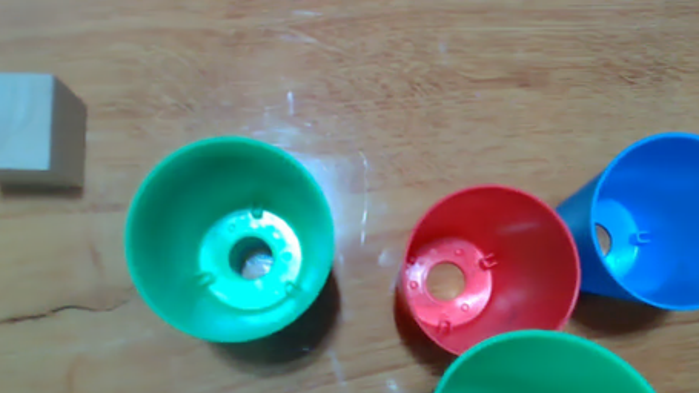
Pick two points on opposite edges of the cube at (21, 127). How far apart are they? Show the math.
Actual size: about 5.8 cm
Endpoints: (21, 74), (21, 184)
Apparent size = 184 - 74 = 110 px
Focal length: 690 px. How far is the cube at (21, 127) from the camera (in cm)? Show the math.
Depth = focal length * actual size / apparent size = 690 * 5.8 / 110 = 36.4 cm
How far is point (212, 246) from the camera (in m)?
0.343
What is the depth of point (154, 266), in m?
0.279
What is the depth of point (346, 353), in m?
0.389
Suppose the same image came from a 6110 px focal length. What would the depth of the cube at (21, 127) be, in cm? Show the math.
Depth = focal length * actual size / apparent size = 6110 * 5.8 / 110 = 322.2 cm
